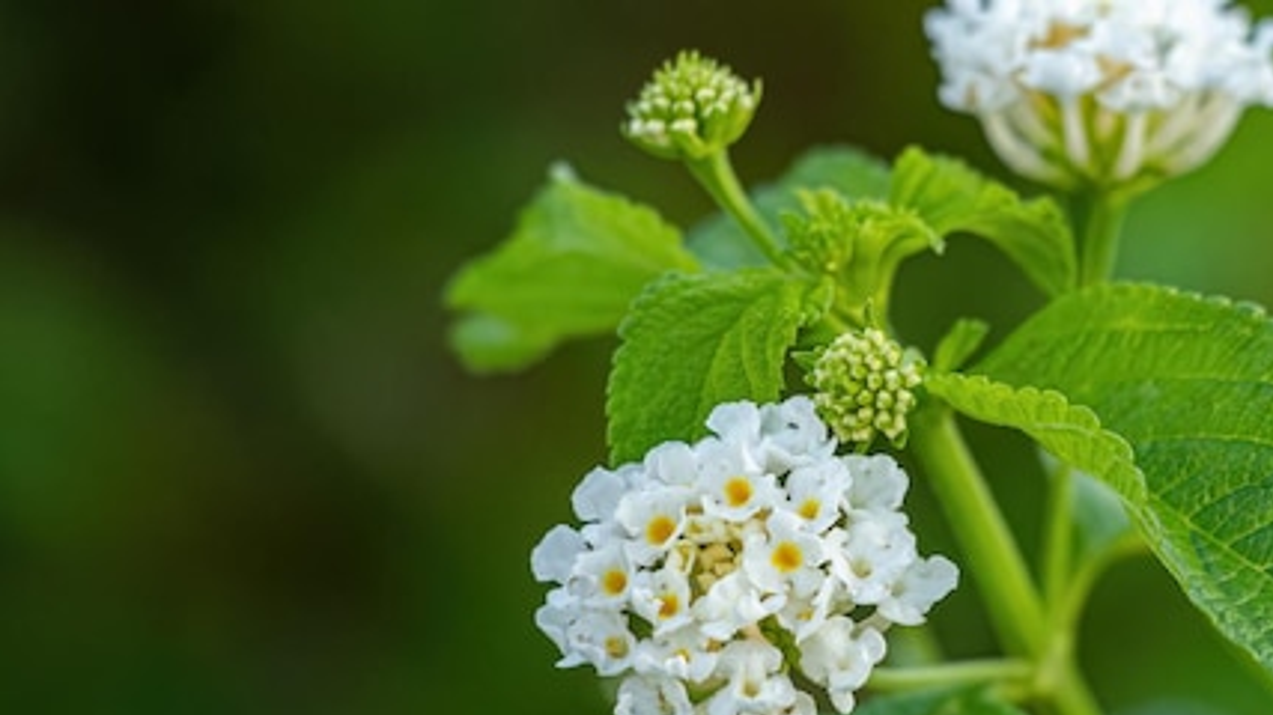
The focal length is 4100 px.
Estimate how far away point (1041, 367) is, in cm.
29.1
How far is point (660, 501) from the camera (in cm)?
26.9
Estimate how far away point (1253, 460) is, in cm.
27.9
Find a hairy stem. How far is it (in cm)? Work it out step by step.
Pixel: (979, 528)
Edge pixels: (925, 406), (1035, 653)
Span in the image = √((1035 − 925)² + (653 − 406)²) = 270 px
Real span ≈ 2.0 cm
Depth = focal length × real span ÷ span in the image = 4100 × 2.0 ÷ 270 = 30.4 cm
